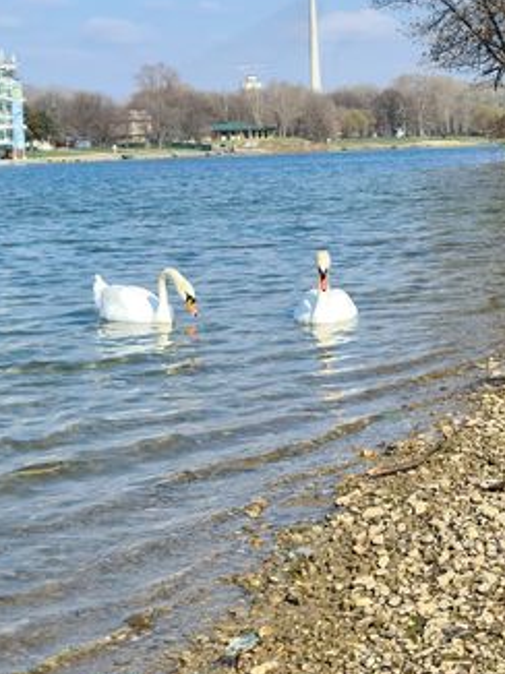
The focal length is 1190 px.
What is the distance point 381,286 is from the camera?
671 inches

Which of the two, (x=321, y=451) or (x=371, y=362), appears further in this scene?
(x=371, y=362)

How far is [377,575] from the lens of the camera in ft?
19.6

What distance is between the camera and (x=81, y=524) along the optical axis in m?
7.36

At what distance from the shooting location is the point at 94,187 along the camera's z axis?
66259 millimetres

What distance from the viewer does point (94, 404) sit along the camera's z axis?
10.6m

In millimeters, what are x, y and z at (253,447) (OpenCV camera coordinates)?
(16, 812, 8846)

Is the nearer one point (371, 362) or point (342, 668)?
point (342, 668)

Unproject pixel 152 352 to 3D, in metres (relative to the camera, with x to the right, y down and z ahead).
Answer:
(-1.06, 0.16, 12.93)

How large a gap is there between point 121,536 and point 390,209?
26.1 meters

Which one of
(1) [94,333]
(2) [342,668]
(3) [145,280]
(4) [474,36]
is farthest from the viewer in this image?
(4) [474,36]

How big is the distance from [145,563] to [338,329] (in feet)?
23.3

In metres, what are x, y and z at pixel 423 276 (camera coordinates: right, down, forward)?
(2.59, -0.93, 17.82)

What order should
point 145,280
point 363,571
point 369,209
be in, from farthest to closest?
point 369,209 > point 145,280 > point 363,571

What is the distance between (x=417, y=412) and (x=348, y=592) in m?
3.84

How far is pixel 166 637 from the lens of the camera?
18.4 feet

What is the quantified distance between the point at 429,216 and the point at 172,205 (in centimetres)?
1577

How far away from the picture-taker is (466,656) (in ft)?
15.9

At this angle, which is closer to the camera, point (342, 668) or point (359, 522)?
point (342, 668)

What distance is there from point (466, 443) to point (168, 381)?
3.97m

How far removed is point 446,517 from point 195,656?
1881 mm

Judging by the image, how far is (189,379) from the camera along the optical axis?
37.6ft

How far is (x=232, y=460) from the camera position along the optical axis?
8541mm
